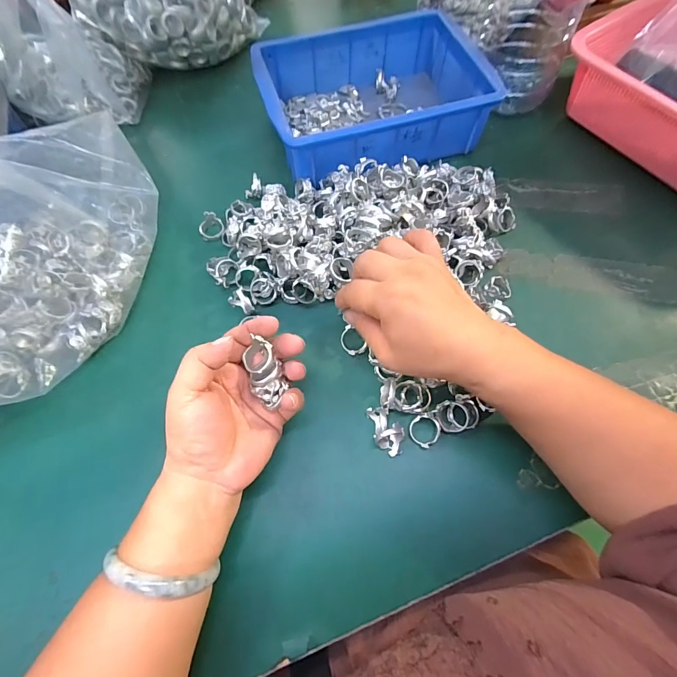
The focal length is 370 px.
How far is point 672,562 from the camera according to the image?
0.695ft

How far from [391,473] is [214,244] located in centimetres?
29.2

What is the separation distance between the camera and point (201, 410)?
0.226 meters

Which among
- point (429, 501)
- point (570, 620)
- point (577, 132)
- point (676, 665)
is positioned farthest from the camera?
point (577, 132)

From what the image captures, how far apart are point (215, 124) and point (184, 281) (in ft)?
0.802

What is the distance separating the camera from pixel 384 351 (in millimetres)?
258

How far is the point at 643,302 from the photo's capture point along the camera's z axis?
356mm

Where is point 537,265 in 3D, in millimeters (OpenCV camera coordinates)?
(203, -74, 374)

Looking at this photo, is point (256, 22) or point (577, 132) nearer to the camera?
point (577, 132)

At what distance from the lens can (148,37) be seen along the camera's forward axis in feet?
1.427

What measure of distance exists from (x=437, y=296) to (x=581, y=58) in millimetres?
374

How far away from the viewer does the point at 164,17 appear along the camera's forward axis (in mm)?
419

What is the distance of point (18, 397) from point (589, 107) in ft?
2.127

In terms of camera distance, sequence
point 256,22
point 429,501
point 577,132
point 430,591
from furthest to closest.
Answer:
point 256,22, point 577,132, point 429,501, point 430,591

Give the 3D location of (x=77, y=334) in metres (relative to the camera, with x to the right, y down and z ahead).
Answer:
(-0.227, -0.004, 0.319)

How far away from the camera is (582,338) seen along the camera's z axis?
34.1 centimetres

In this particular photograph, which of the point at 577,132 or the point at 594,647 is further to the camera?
the point at 577,132

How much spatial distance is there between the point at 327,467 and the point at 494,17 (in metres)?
0.562

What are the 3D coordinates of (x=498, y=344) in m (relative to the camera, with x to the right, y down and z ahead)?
(0.105, 0.004, 0.240)

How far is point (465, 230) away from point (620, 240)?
0.558 feet

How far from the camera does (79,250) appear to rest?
346mm

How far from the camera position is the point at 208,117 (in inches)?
18.99
